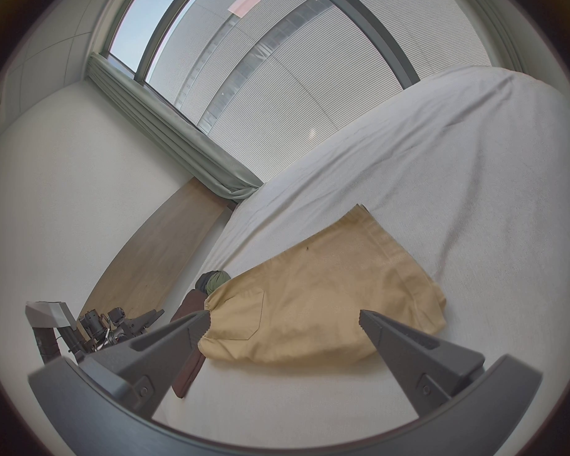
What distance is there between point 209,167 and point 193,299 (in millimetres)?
1020

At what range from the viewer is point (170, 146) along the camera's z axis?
1.03m

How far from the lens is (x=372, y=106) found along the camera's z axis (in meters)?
0.82

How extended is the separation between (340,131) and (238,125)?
742 mm

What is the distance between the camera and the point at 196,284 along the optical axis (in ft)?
1.99

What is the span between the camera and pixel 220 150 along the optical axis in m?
1.14

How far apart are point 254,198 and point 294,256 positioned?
2.862ft

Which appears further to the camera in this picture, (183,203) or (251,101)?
(183,203)

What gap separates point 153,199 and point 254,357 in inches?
49.60

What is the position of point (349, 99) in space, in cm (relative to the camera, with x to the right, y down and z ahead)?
(41.6, -82.9, 82.8)

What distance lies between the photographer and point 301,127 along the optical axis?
1.02 m

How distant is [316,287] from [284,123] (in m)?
1.14

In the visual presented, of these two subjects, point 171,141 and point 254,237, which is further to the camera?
point 171,141

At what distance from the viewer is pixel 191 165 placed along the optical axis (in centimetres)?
114.1

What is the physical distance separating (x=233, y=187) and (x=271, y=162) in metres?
0.38

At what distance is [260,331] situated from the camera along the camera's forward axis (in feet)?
0.77

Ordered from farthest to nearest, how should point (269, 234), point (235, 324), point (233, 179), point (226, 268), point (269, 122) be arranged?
point (233, 179), point (269, 122), point (226, 268), point (269, 234), point (235, 324)

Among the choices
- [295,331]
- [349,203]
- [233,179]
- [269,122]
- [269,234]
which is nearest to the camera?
[295,331]

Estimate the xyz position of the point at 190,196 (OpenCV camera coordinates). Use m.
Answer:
(-0.753, -0.257, 1.151)

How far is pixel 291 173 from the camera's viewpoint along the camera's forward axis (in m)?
0.88

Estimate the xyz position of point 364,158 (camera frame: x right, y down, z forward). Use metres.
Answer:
(0.232, -0.203, 0.417)

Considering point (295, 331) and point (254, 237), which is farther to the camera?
point (254, 237)

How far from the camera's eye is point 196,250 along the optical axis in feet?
3.48
